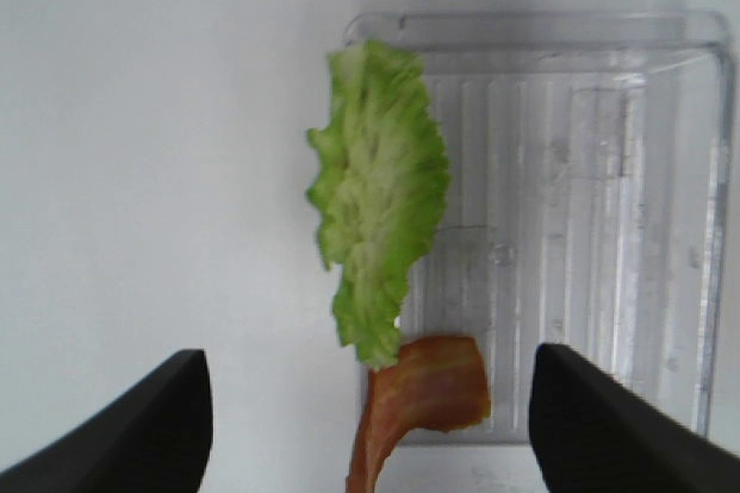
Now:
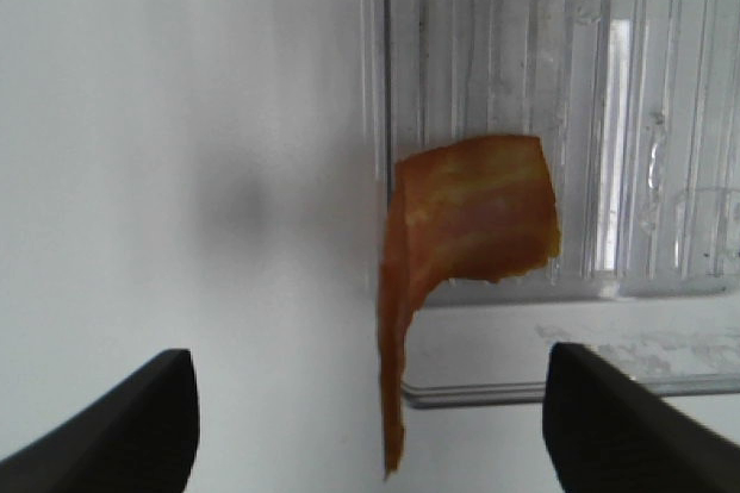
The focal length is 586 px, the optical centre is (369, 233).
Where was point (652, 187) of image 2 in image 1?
hidden
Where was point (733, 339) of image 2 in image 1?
hidden
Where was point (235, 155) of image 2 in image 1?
[269, 345]
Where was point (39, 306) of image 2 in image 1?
hidden
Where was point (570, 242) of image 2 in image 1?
[499, 406]
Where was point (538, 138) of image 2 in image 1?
[472, 338]
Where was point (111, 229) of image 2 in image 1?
hidden
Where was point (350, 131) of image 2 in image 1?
hidden
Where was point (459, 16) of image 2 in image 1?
[418, 259]
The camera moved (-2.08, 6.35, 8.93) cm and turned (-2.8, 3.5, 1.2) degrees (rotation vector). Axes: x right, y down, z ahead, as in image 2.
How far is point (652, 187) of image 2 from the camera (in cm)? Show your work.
In image 1: hidden, so can't triangulate
Depth ~ 19.2 cm
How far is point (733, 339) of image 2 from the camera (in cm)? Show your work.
In image 1: hidden, so can't triangulate
Depth ~ 20.6 cm
